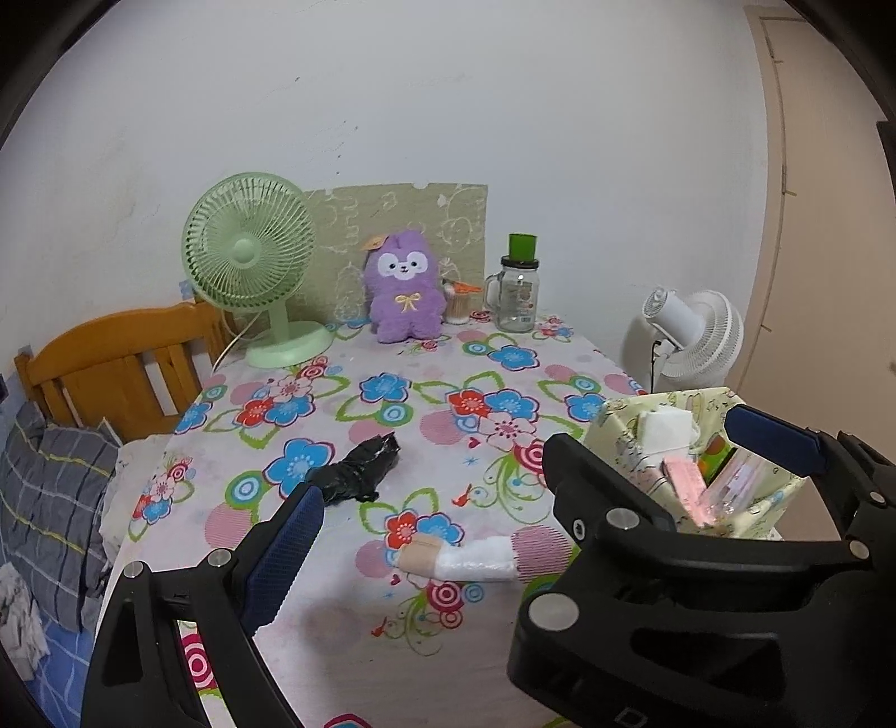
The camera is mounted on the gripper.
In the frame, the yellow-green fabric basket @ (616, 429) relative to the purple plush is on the right.
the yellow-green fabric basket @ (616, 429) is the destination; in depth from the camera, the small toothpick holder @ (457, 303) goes closer
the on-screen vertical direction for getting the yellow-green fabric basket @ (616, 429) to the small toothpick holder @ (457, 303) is up
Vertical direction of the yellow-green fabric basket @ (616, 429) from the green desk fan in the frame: down
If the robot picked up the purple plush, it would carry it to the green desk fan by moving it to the left in the frame.
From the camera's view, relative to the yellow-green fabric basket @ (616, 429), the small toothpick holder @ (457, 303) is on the left.
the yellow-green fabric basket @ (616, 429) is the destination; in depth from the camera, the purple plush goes closer
